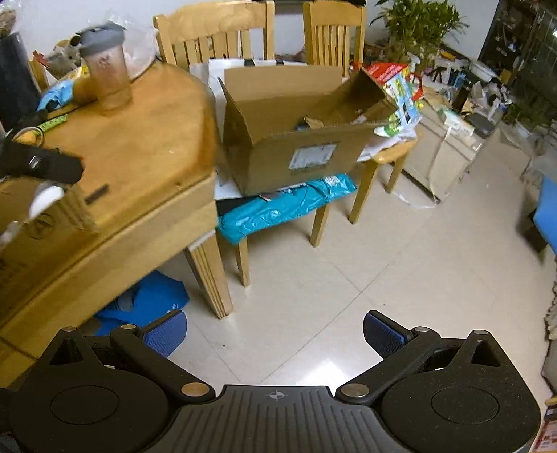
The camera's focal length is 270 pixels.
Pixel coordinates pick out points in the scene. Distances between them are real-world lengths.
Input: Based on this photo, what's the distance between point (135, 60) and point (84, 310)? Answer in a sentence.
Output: My estimate is 55.7 cm.
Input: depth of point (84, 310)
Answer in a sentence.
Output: It's 37.0 cm away.
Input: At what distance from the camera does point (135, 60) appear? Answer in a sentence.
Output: That's 49.9 cm.
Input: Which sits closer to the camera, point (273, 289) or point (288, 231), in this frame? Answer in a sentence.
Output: Point (273, 289) is closer.
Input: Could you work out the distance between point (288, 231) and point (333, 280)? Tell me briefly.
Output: Best guess: 29.4 cm.
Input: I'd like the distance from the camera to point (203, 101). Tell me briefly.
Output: Looks like 48.4 cm.
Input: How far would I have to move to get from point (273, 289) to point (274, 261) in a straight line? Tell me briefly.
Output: Just about 12.4 cm.
